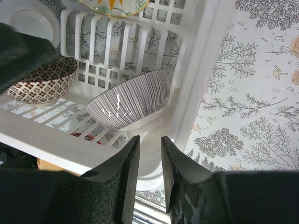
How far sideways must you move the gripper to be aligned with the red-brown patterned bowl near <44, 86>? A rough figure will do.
Estimate: 15 centimeters left.
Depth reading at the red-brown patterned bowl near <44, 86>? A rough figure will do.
It's 26 centimeters away.
